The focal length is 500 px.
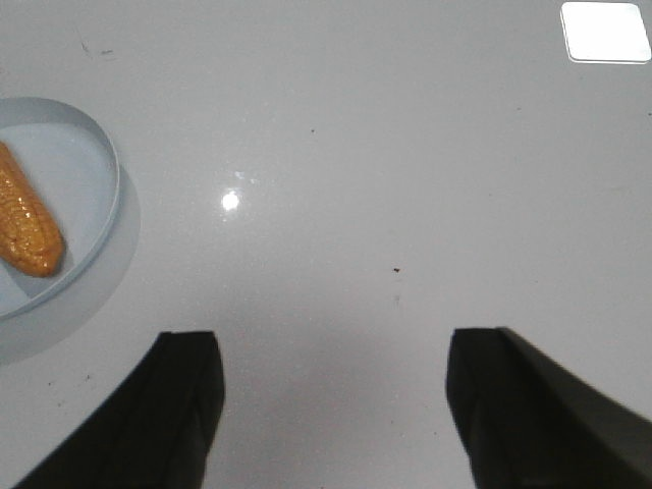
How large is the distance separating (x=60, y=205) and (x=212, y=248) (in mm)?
121

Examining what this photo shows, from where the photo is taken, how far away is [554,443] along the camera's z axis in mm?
80

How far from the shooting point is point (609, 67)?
412 mm

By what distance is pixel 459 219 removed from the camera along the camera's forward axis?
35.3 centimetres

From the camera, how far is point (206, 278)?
340 millimetres

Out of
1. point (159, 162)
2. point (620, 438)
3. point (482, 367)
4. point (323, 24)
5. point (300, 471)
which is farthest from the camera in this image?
point (323, 24)

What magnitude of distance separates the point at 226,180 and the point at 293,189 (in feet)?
0.169

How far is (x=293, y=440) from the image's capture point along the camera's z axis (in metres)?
0.292

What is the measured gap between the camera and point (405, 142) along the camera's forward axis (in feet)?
1.264

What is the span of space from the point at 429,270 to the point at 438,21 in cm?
23.8

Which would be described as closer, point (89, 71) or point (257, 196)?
point (257, 196)

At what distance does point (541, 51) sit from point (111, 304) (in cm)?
38.9

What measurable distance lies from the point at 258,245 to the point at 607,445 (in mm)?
293

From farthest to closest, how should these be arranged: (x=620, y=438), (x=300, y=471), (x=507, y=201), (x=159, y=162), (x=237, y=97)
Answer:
(x=237, y=97)
(x=159, y=162)
(x=507, y=201)
(x=300, y=471)
(x=620, y=438)

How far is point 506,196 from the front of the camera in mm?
360

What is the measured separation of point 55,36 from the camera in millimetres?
451

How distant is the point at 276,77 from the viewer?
0.420 metres

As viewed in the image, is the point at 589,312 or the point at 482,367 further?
the point at 589,312

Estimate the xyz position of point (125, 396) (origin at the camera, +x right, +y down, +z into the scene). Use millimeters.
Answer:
(-35, 29, 89)

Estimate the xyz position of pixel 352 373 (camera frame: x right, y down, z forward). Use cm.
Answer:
(1.9, 8.6, 30.8)

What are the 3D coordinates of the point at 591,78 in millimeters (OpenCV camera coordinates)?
(216, -124, 407)

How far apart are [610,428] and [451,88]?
1.213 feet

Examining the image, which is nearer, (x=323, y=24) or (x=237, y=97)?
(x=237, y=97)
